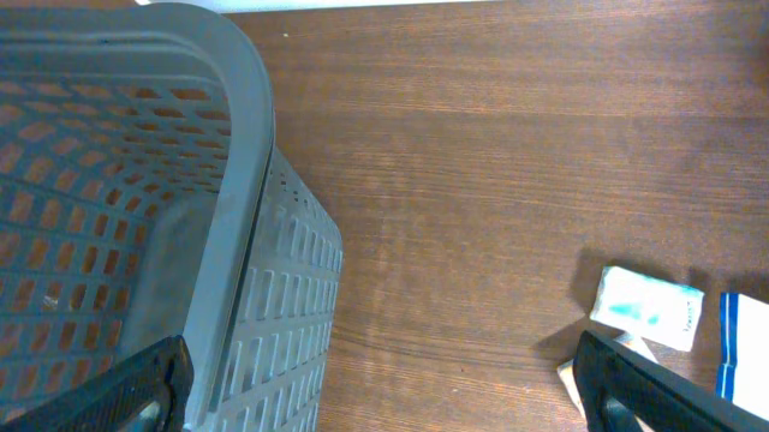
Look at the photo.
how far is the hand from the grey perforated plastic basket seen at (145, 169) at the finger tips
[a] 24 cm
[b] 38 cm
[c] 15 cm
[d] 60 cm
b
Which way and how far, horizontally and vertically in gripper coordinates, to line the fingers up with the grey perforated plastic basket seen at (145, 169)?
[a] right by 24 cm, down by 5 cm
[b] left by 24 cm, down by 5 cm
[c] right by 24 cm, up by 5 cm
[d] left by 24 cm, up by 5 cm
b
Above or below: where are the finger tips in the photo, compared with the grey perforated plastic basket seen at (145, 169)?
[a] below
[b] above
a
